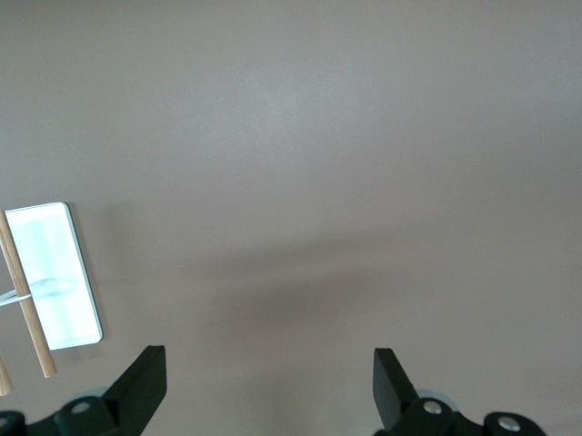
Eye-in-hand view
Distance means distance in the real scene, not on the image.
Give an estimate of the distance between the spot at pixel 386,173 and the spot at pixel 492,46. 0.239 m
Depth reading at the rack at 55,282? 0.573 m
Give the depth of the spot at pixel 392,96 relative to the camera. 0.525 m
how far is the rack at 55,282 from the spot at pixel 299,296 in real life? 0.402 m
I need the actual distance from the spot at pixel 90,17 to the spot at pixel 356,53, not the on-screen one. 0.392 m
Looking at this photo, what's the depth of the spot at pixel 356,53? 0.516 m
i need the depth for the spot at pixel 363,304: 0.576 m
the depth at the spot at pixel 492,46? 0.513 m
